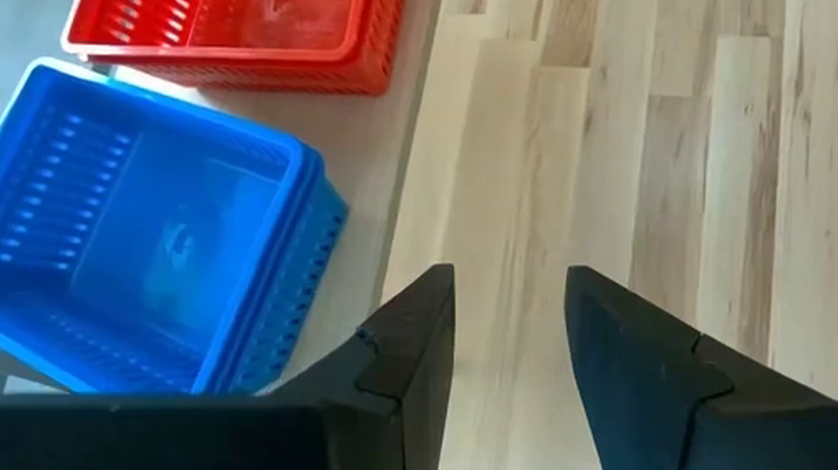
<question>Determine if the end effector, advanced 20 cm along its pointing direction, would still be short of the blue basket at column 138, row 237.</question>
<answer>Nope.</answer>
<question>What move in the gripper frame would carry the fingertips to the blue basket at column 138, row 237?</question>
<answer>Left by 18.4 cm, down by 5.8 cm, forward by 15.6 cm.</answer>
